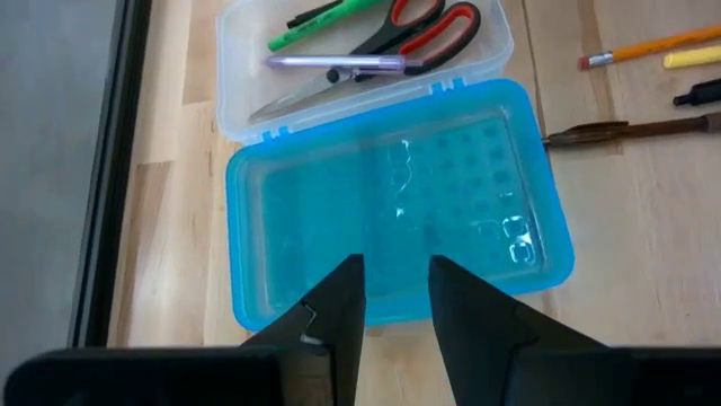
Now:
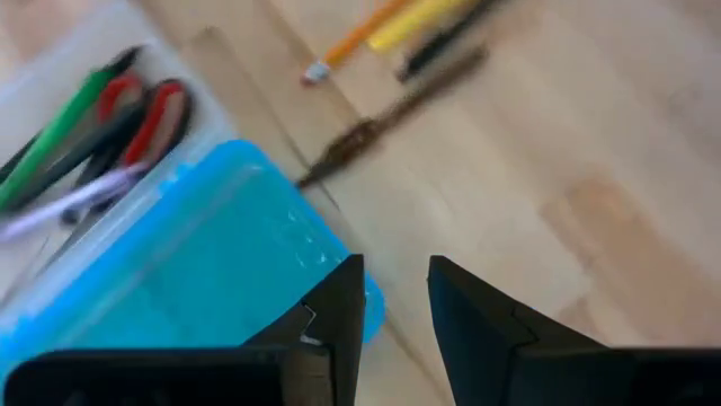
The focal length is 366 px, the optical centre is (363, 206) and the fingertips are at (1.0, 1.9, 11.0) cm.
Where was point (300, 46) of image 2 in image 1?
[594, 31]
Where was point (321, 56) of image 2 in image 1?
[609, 49]
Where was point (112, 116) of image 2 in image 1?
[405, 11]
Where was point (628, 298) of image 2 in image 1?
out of view
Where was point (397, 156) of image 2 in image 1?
[631, 164]
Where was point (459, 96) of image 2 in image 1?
out of view
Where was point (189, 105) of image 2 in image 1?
[472, 33]
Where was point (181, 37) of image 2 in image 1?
out of view
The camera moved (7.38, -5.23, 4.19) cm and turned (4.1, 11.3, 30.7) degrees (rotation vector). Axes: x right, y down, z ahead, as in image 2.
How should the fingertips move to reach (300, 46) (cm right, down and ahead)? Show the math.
Same point in image 1: (594, 31)
Lens distortion: small
With the camera's turn undone = (594, 31) rotated by (-4.1, -11.3, -30.7) degrees = (402, 7)
Parallax in x = 402 - 300 = 102 px
Pixels from centre = 402 - 363 = 39 px
Depth = (focal length · move right - pixels from centre · move ahead) / parallax = (366 · 7.38 - 39 · 4.19) / 102 = (2701.08 - 163.41) / 102 = 2537.67 / 102 = 24.9 cm
Right of the camera = (x - centre x) · depth / focal length = (300 - 363) · 24.9 / 366 = -4.3 cm
Down from the camera = (y - centre y) · depth / focal length = (46 - 206) · 24.9 / 366 = -10.9 cm
Offset = (right, down, depth) - fingertips = (-4.3, -10.9, 24.9) - (1.0, 1.9, 11.0) = (-5.3, -12.8, 13.9) cm
If I closed now, would that point be between the fingertips? no
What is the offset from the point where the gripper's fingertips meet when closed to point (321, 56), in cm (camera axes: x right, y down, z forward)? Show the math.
Same point in image 1: (609, 49)
Lens distortion: small
With the camera's turn undone = (609, 49) rotated by (-4.1, -11.3, -30.7) degrees = (421, 15)
Parallax in x = 421 - 321 = 100 px
Pixels from centre = 421 - 363 = 58 px
Depth = (focal length · move right - pixels from centre · move ahead) / parallax = (366 · 7.38 - 58 · 4.19) / 100 = (2701.08 - 243.02) / 100 = 2458.06 / 100 = 24.6 cm
Right of the camera = (x - centre x) · depth / focal length = (321 - 363) · 24.6 / 366 = -2.8 cm
Down from the camera = (y - centre y) · depth / focal length = (56 - 206) · 24.6 / 366 = -10.1 cm
Offset = (right, down, depth) - fingertips = (-2.8, -10.1, 24.6) - (1.0, 1.9, 11.0) = (-3.8, -12.0, 13.6) cm
If I closed now, would that point be between the fingertips? no
